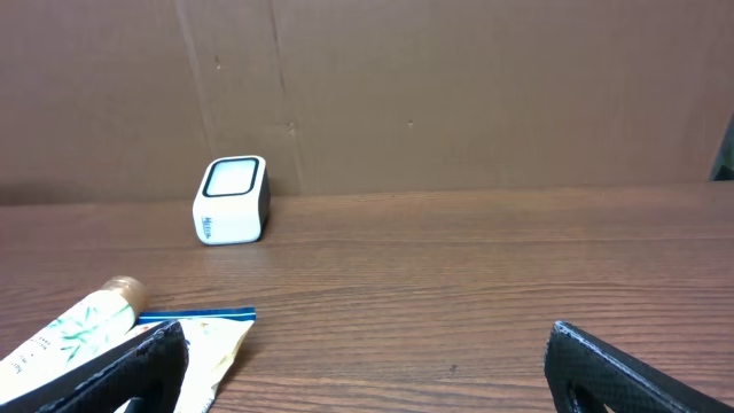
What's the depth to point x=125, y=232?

Roughly 57.6 cm.

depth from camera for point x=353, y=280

42.3 cm, roughly.

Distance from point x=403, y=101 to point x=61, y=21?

It comes to 54.0 cm.

